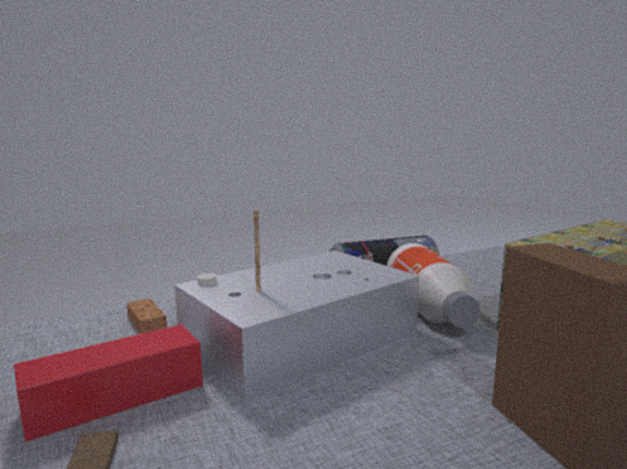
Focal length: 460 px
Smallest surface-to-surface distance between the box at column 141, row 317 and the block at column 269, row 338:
31 mm
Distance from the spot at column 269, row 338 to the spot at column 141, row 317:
166 mm
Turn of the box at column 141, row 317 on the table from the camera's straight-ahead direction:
34 degrees
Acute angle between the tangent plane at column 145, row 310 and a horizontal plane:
0 degrees
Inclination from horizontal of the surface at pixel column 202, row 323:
90 degrees
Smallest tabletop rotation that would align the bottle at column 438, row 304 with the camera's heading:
8 degrees
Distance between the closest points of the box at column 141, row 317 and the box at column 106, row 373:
73 mm
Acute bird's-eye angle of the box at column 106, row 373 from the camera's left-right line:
34 degrees
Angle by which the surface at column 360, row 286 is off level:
2 degrees
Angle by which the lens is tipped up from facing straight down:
77 degrees
